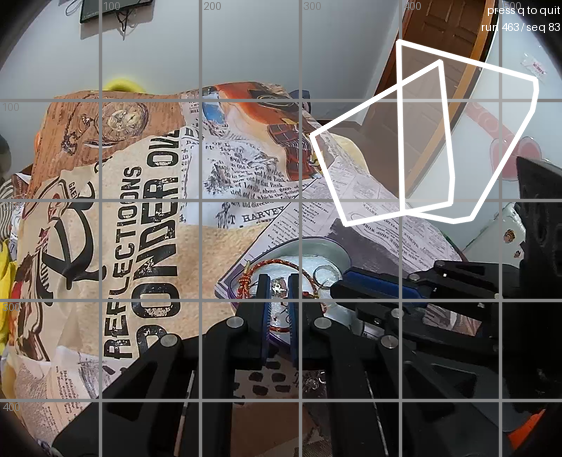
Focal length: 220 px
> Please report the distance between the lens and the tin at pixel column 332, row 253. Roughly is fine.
about 181 millimetres
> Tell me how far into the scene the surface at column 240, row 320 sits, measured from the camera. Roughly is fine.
about 79 millimetres
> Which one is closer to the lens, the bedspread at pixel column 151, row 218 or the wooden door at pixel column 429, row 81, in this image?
the bedspread
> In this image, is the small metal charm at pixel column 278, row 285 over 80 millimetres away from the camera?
yes
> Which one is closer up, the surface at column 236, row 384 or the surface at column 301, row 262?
the surface at column 236, row 384
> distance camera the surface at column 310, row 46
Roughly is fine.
about 1122 millimetres
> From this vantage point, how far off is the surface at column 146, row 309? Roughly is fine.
about 130 millimetres
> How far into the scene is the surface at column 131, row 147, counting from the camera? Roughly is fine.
about 221 millimetres
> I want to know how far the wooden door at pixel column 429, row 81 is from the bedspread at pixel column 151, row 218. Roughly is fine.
about 2002 millimetres
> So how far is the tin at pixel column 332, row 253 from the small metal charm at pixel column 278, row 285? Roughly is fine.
about 56 millimetres
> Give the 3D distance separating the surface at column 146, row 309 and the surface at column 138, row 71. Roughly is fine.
about 1276 millimetres
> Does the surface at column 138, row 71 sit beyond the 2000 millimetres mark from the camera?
no
